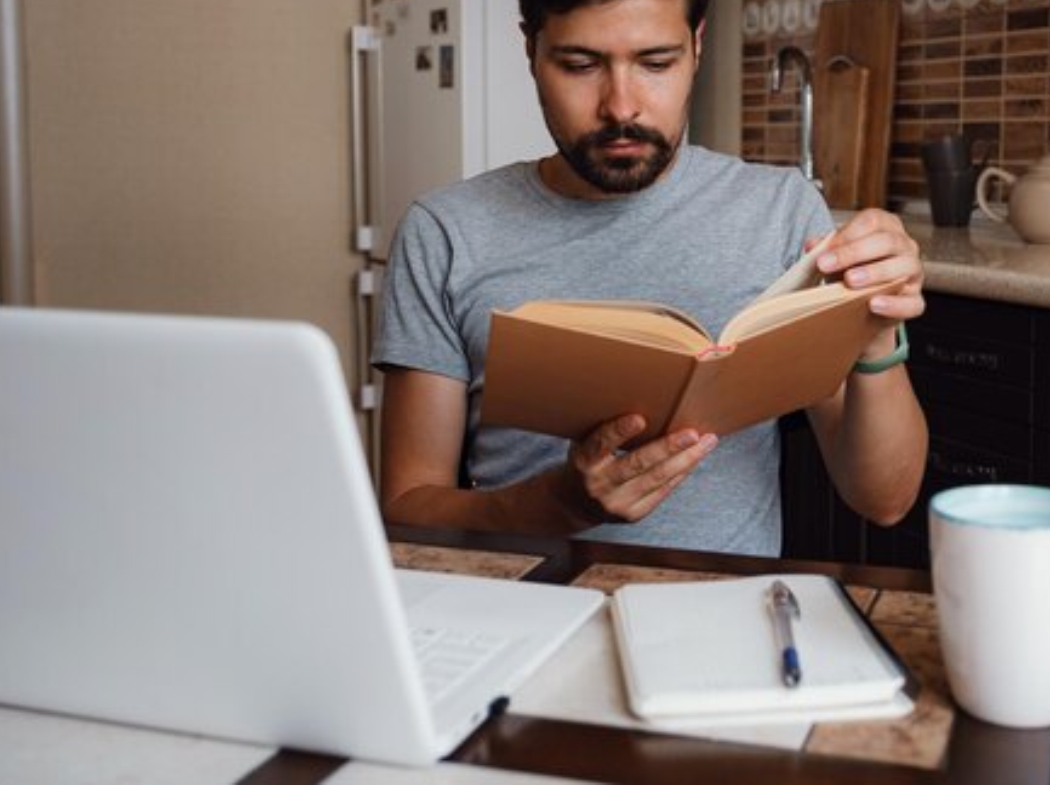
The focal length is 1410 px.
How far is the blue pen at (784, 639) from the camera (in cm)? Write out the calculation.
Edge pixels: (778, 579), (796, 688)
Physical size parallel to the image plane ≈ 5.8 cm
Apparent size = √((796 - 778)² + (688 - 579)²) = 110 px
Distance = focal length · physical size / apparent size = 1410 · 5.8 / 110 = 74.3 cm
